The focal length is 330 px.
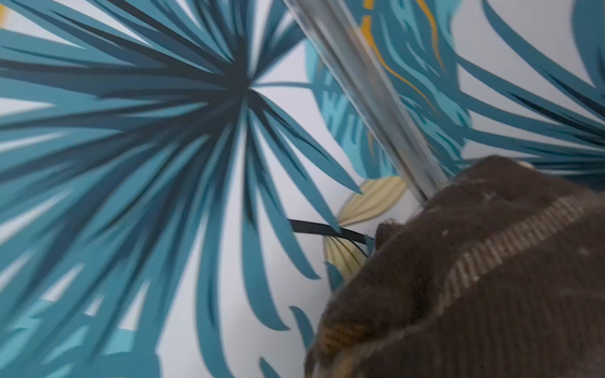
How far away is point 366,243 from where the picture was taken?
1.408ft

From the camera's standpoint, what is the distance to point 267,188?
0.35 metres

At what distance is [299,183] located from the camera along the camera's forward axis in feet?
1.21

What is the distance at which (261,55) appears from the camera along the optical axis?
1.095 feet

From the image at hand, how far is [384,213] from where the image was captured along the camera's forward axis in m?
0.44

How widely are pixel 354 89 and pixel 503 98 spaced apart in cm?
15.4

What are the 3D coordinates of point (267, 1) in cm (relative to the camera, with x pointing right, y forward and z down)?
(-3.2, 33.2, -16.8)

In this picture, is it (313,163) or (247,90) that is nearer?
(247,90)

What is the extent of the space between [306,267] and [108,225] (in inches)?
7.72

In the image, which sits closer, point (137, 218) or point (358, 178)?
point (137, 218)

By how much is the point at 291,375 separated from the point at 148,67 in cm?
32.6

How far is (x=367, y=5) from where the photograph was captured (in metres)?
0.32

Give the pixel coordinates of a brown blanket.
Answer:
(536, 321)

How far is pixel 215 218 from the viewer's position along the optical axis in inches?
12.72

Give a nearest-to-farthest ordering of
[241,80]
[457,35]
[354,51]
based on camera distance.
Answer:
[457,35], [241,80], [354,51]

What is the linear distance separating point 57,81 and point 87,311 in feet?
0.53

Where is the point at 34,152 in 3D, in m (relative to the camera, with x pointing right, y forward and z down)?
(-0.185, 0.253, -0.023)

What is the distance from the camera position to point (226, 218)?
32.9cm
